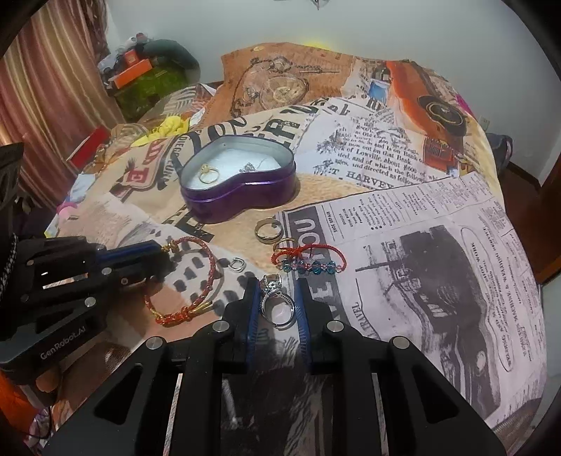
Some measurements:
From the viewpoint of this photo, the bedspread at x=421, y=218 is 153 millimetres away.
Of pixel x=119, y=249 and pixel x=334, y=168, the camera is farther from pixel x=334, y=168.
Relative to the camera, pixel x=215, y=240 sits at a depth of 162 millimetres.
The range from the camera to pixel x=132, y=91 is 1045 millimetres.
Looking at pixel x=404, y=316 and pixel x=437, y=202, the camera sits closer to pixel x=404, y=316.
In the real scene, pixel x=132, y=91 and the bedspread at x=421, y=218 are separated by 1744 millimetres, point to point.
